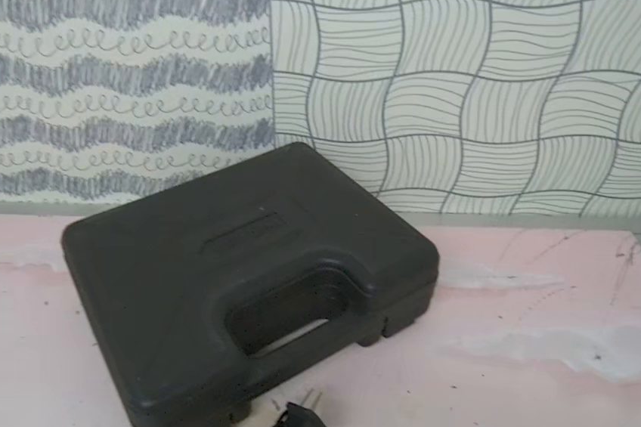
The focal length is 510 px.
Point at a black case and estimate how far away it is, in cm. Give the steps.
Pixel: (246, 292)
Opposite edges: (101, 351), (406, 222)
Size in pixels = √((406 - 101)² + (351 - 222)²) = 331 px
Actual size ≈ 22.8 cm
Distance from the camera = focal length · actual size / size in pixels = 510 · 22.8 / 331 = 35.1 cm
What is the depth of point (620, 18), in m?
0.399
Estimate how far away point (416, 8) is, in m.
0.406
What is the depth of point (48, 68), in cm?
45.6
